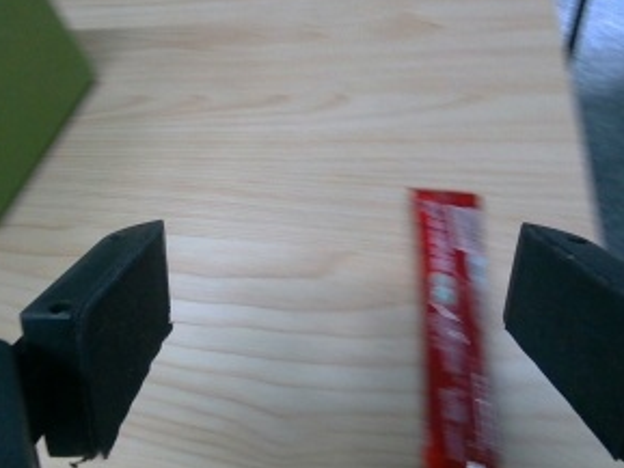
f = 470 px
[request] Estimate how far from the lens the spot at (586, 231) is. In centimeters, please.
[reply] 17.9 cm
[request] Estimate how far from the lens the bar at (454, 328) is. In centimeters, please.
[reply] 15.8 cm
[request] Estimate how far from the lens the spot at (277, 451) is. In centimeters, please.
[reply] 14.9 cm
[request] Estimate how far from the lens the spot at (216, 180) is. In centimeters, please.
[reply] 22.3 cm
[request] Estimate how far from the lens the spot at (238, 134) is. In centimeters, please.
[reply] 24.0 cm
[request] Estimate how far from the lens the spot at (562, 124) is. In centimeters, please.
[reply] 21.2 cm
